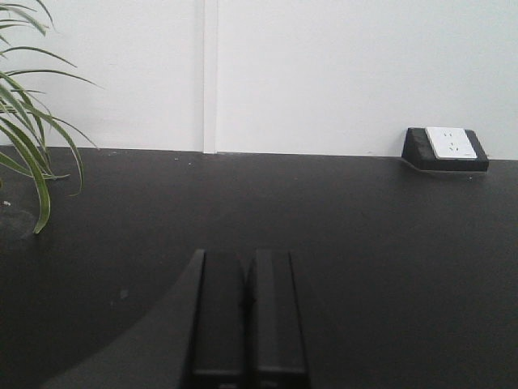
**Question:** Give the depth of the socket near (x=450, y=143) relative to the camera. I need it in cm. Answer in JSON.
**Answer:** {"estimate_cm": 83.8}

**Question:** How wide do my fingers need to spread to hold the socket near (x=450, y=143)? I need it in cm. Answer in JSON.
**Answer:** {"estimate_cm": 8.9}

